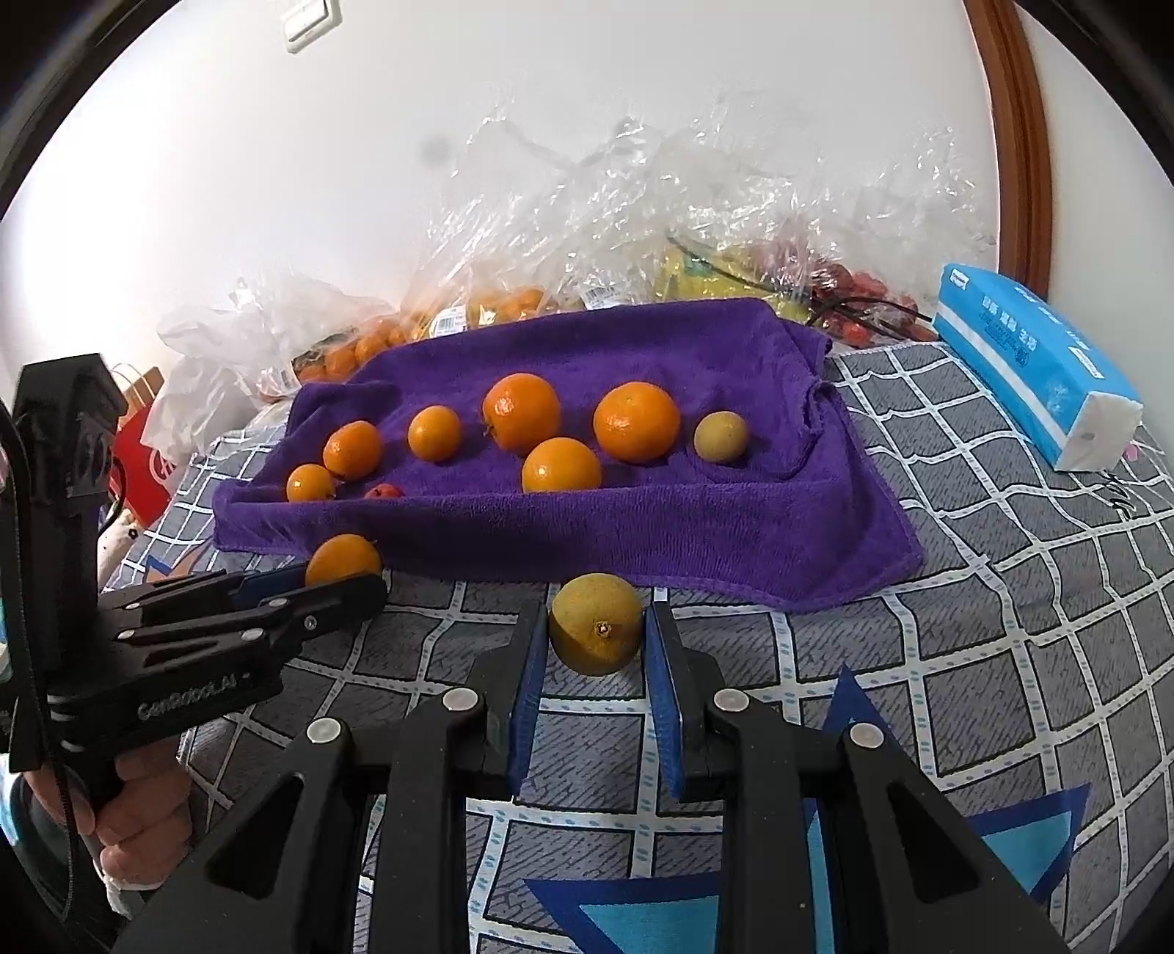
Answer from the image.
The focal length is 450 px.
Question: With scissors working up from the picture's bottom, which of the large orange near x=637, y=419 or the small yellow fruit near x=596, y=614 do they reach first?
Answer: The small yellow fruit.

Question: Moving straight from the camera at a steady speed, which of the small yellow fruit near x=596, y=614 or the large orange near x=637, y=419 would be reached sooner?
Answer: The small yellow fruit.

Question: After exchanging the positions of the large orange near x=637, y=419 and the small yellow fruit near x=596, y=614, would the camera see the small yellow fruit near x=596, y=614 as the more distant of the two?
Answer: Yes.

